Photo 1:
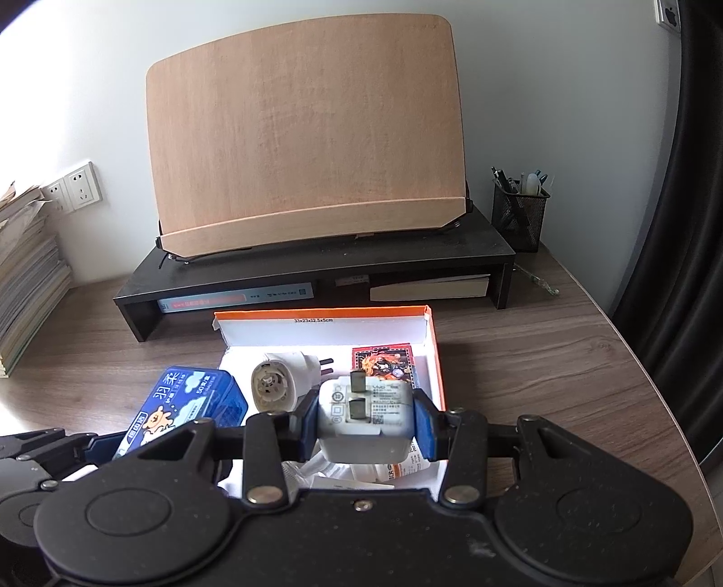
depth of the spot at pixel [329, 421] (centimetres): 11.6
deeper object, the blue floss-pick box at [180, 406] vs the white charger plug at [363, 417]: blue floss-pick box
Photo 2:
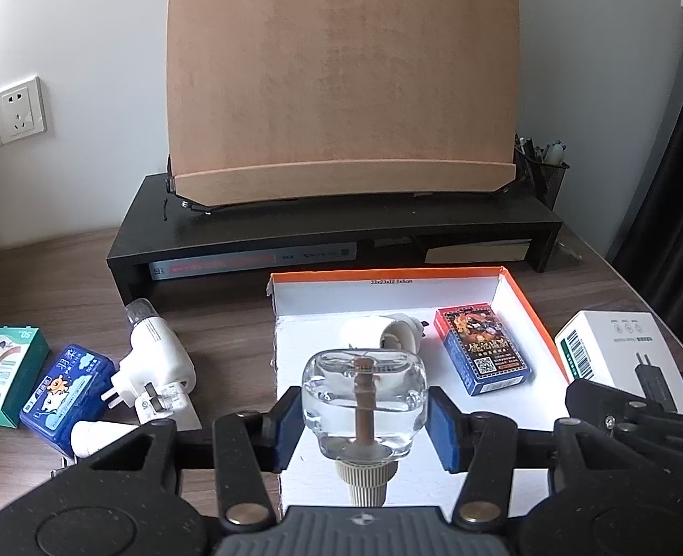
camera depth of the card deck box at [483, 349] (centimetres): 32.1
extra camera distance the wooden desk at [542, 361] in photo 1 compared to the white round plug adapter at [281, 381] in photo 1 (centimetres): 4.3
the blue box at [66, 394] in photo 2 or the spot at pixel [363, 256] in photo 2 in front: blue box at [66, 394] in photo 2
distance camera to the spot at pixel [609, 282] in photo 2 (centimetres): 45.0
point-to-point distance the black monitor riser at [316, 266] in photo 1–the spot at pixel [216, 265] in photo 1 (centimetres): 13.1
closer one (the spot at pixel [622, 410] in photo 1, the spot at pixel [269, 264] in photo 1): spot at pixel [622, 410] in photo 1
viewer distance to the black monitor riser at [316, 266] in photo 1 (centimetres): 34.8
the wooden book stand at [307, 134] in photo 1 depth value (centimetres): 33.8
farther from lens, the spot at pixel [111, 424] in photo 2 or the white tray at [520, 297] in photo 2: white tray at [520, 297] in photo 2
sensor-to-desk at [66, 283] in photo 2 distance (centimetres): 40.6
